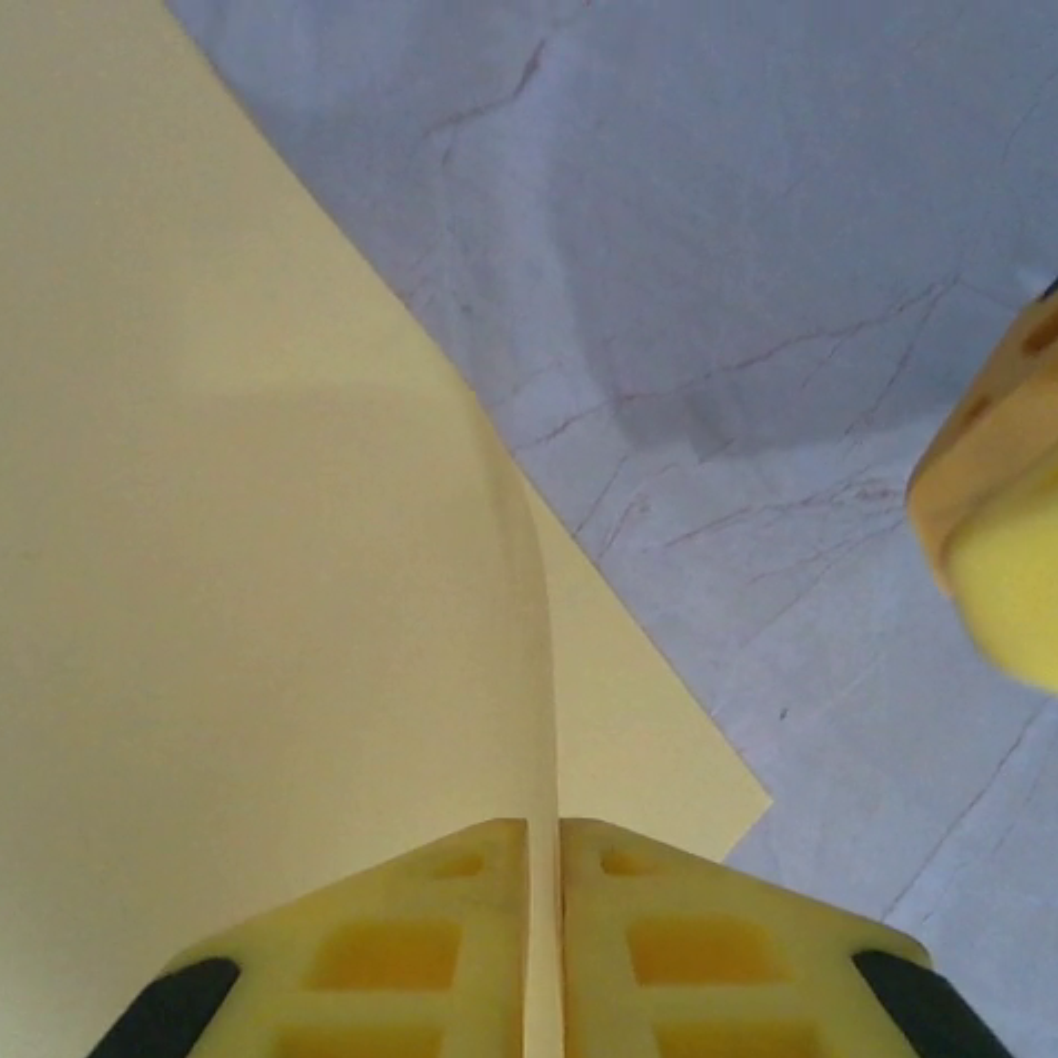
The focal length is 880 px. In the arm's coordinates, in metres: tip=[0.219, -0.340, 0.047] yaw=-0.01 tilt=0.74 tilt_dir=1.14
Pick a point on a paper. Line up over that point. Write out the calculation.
Paper: at (218, 616)
Spot straight below the gripper: (465, 834)
Gap right in the picture ≈ -0.034 m
Gap up in the picture ≈ 0.029 m
Picture right, in the arm's axes = (cos(yaw), sin(yaw)) = (cos(-0.01), sin(-0.01)) = (1.000, -0.010)
Picture up, in the arm's axes = (-sin(yaw), cos(yaw)) = (0.010, 1.000)
Move = gap right × picture right + gap up × picture up = -0.034 × (1.000, -0.010) + 0.029 × (0.010, 1.000) = (-0.034, 0.029) m
Target = tip + move = (0.219, -0.340) + (-0.034, 0.029) = (0.185, -0.311) m
Length of the move = √((-0.034)² + 0.029²) = 0.045 m
Lined up to begin with (within 0.02 m)? 0.045 ≥ 0.02, so no
